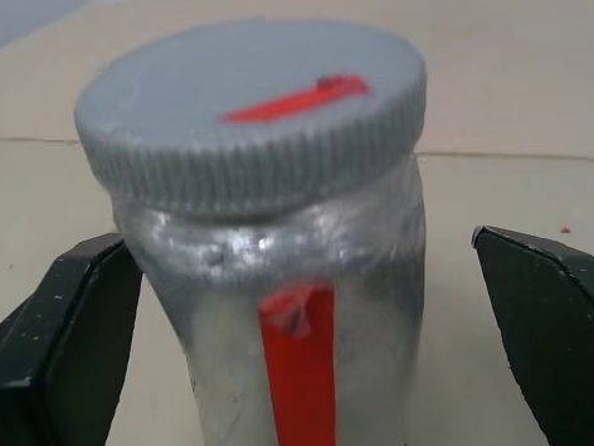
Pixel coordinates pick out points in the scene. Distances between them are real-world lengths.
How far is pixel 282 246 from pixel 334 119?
17 millimetres

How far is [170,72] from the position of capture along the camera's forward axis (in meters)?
0.066

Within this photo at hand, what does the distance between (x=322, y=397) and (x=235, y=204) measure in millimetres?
33

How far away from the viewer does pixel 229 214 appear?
62mm

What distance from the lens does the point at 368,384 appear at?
0.084 m

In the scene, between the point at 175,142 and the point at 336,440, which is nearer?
the point at 175,142

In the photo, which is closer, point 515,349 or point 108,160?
point 108,160

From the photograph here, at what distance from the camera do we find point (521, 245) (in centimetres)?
8.7

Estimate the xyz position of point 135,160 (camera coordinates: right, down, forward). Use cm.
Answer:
(-2.0, -0.8, 6.0)

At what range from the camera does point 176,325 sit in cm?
7.7

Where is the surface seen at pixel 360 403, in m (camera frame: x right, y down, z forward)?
(0.011, 0.031, 0.085)

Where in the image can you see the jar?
(283, 326)

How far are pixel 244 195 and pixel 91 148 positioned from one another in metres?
0.023

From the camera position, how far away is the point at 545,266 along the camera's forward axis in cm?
7.9

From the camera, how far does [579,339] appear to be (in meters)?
0.071

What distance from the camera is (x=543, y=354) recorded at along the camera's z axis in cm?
7.9
